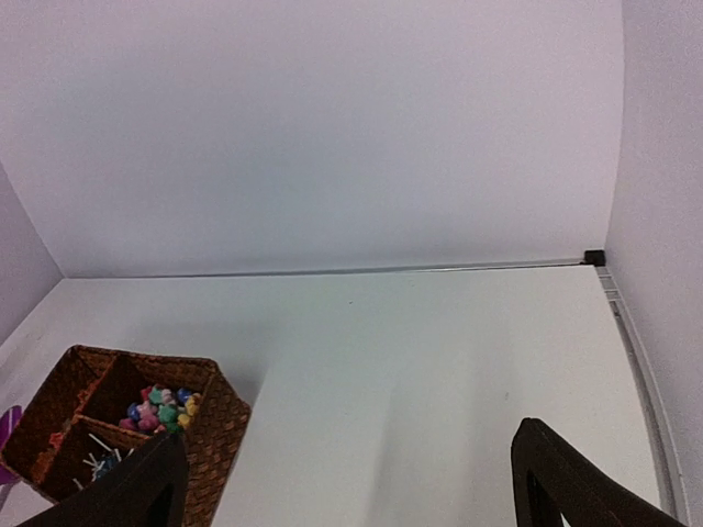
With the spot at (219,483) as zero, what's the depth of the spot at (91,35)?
11.3 cm.
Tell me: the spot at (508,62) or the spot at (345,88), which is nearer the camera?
The spot at (508,62).
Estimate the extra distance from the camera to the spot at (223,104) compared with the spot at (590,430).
18.8 cm.
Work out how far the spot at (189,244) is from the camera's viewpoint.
61.9 cm.
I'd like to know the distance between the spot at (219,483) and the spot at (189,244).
42.9 cm.
